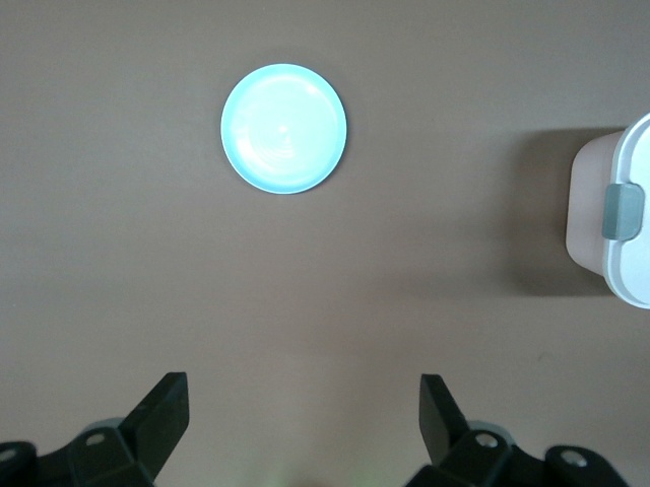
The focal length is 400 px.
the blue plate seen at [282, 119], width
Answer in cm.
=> Around 18.3 centimetres across.
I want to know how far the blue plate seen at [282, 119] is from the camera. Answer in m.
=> Roughly 0.583 metres from the viewpoint.
